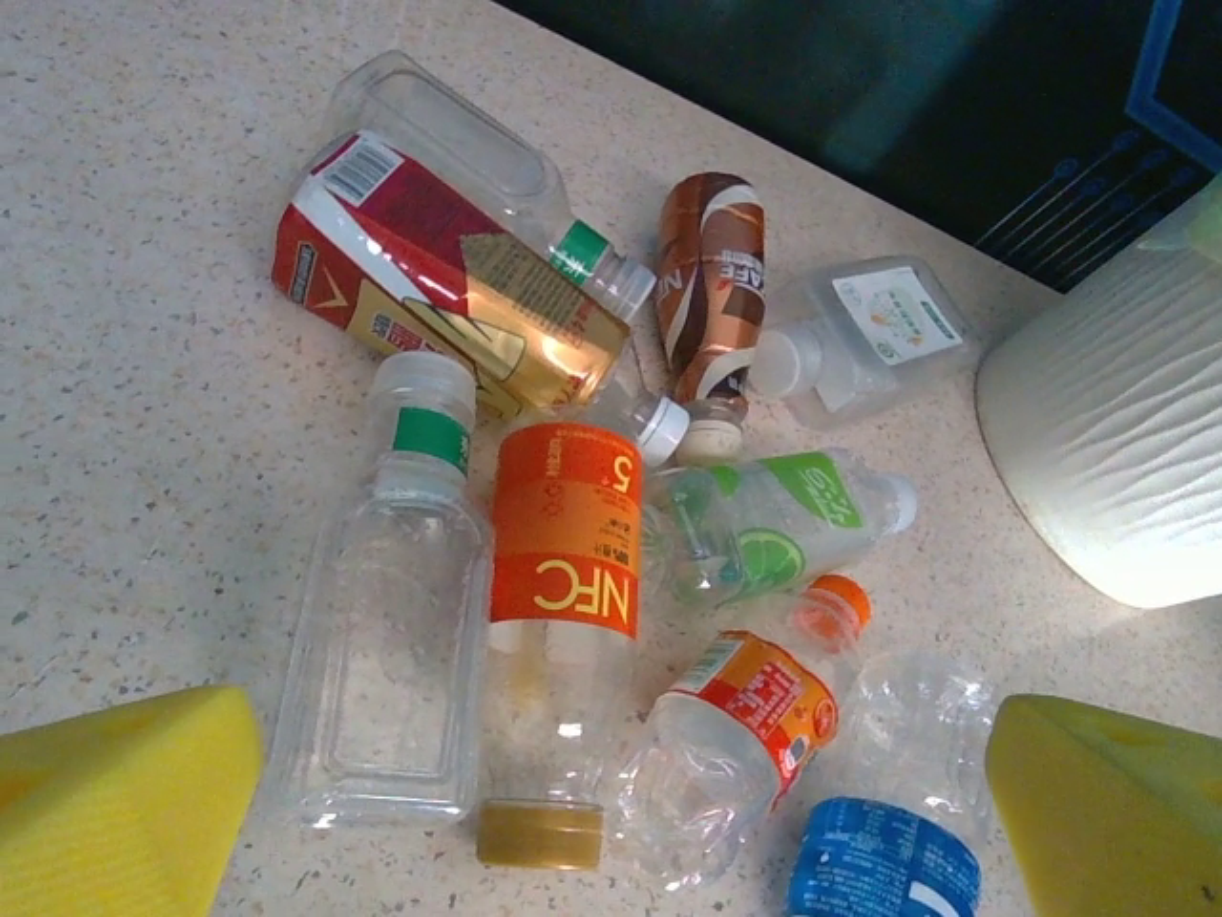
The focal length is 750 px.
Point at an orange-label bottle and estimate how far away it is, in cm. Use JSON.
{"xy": [566, 505], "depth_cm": 26.4}
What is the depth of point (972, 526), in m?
0.466
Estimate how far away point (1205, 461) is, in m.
0.404
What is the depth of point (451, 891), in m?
0.242
